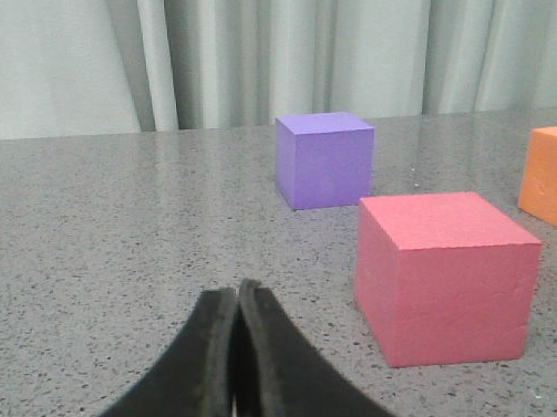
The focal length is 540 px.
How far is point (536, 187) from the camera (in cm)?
38.1
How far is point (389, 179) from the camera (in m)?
0.468
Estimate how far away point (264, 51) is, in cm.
66.3
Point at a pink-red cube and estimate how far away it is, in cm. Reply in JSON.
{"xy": [449, 267], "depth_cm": 22.5}
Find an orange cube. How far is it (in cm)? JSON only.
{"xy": [555, 184], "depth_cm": 36.3}
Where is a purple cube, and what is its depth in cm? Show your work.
Location: (326, 148)
Edge pixels: (276, 161), (372, 159)
Size in pixels = sqrt((372 - 276)^2 + (161 - 159)^2) = 96 px
Real size: about 7.5 cm
Depth = focal length * real size / size in pixels = 540 * 7.5 / 96 = 42.2 cm
